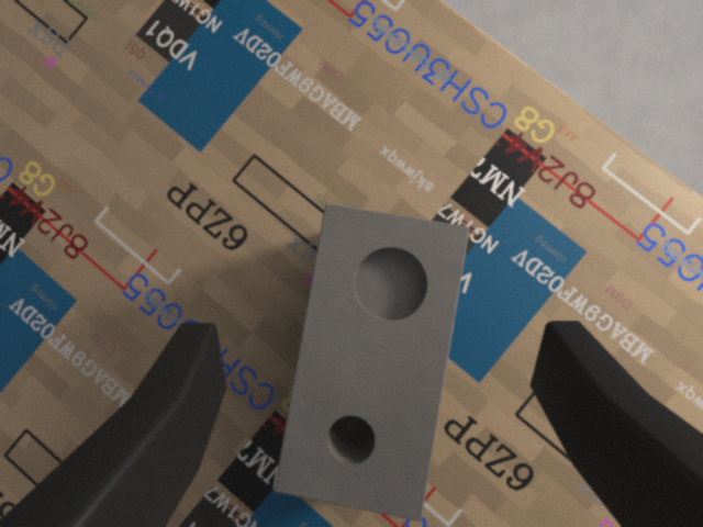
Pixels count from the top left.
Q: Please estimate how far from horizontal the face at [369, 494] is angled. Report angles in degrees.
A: 0
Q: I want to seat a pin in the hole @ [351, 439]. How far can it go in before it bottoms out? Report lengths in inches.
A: 0.8
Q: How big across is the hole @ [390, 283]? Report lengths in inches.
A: 1.1
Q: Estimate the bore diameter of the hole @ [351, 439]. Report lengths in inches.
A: 0.7
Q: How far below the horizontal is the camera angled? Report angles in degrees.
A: 86
